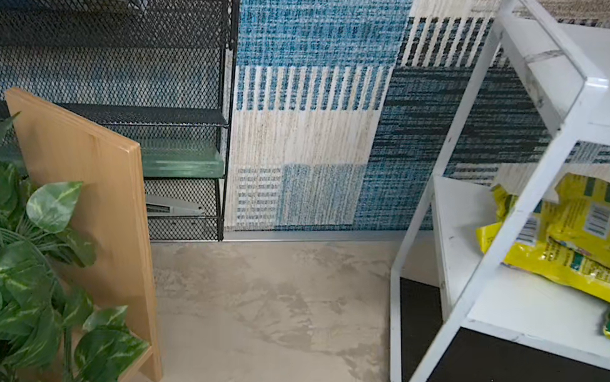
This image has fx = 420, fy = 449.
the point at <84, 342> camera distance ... 0.294 m
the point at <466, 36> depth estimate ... 0.598 m
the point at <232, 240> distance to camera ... 0.662 m
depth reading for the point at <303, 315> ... 0.578 m
